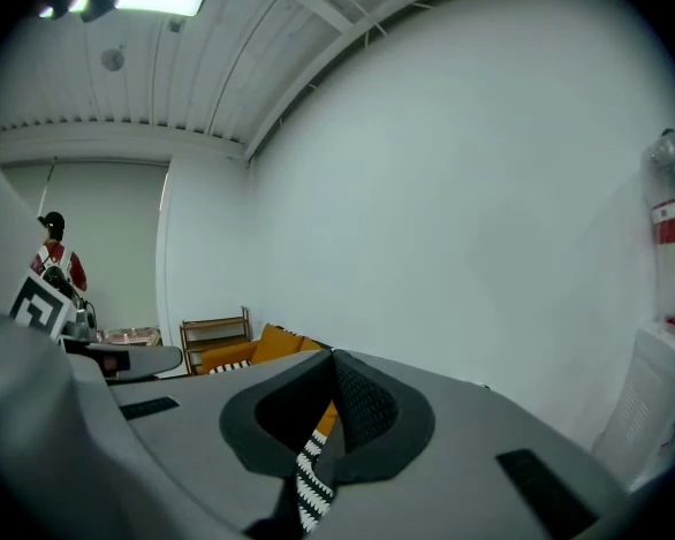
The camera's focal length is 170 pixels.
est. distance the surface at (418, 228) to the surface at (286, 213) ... 1091 mm
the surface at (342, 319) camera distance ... 940 mm
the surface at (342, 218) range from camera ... 934 mm
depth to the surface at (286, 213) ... 1377 mm
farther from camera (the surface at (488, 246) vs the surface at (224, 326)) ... the surface at (224, 326)
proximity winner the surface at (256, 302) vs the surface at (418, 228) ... the surface at (418, 228)
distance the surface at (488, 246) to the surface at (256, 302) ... 2062 mm
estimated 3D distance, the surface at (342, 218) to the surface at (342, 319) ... 559 mm
